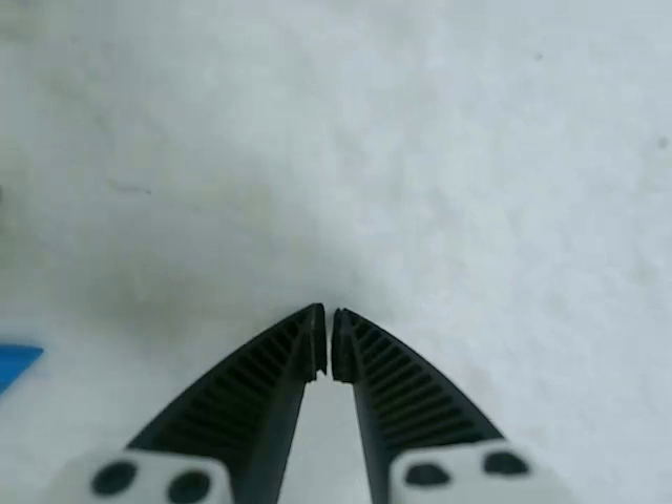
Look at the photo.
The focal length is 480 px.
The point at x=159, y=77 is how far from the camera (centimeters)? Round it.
10 cm
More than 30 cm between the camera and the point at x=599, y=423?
no
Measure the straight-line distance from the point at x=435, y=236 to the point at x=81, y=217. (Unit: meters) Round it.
0.09 m
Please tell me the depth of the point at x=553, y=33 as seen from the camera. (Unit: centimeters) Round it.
10 cm
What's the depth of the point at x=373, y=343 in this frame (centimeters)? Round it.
11 cm
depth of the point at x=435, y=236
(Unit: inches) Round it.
4 in
